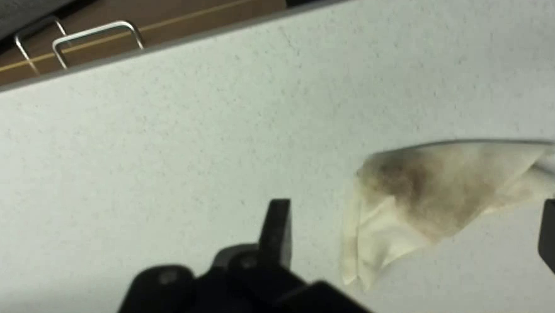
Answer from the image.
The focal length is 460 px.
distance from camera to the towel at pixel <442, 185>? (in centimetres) I'd estimate 41.1 centimetres.
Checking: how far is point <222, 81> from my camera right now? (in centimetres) I'd say 42.5 centimetres.
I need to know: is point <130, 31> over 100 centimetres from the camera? no
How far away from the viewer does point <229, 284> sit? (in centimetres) About 11.3 centimetres from the camera.
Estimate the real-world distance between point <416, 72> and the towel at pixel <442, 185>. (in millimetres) It comes to 106 millimetres.
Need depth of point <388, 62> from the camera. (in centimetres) Maybe 39.0 centimetres.
